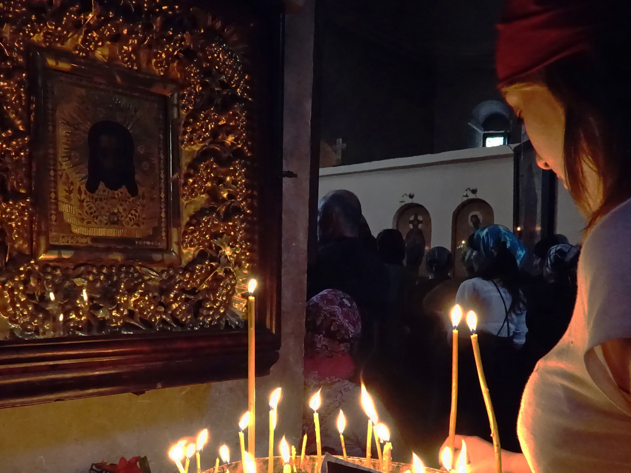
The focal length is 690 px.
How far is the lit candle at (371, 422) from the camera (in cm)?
132.2
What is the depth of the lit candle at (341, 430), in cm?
136.3
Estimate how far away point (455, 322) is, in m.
1.230
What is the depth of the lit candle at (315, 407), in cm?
145.1
